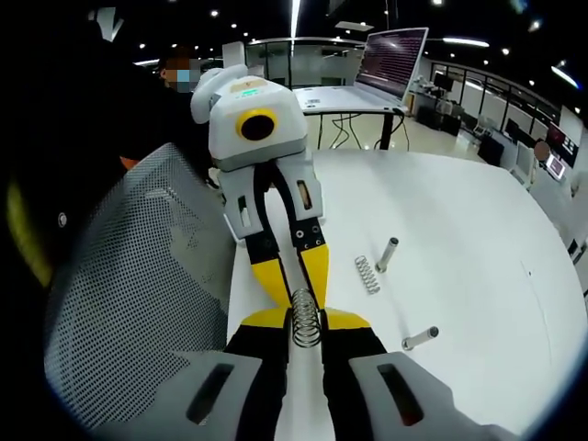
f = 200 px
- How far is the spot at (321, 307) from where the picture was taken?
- Approximately 13cm.
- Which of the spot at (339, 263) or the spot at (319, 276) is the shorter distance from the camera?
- The spot at (319, 276).
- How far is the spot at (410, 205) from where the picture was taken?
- Approximately 34cm.
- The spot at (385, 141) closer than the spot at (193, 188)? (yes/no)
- No.
